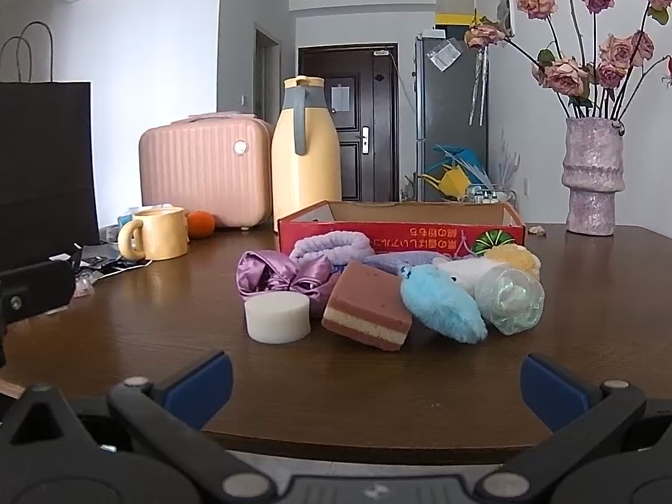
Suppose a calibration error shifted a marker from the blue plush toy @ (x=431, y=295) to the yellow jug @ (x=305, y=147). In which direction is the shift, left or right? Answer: left
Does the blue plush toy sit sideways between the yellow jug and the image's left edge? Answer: no
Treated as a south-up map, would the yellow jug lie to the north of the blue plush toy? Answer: no
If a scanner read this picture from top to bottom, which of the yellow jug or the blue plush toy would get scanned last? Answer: the blue plush toy
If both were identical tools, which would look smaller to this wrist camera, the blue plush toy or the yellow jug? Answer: the yellow jug
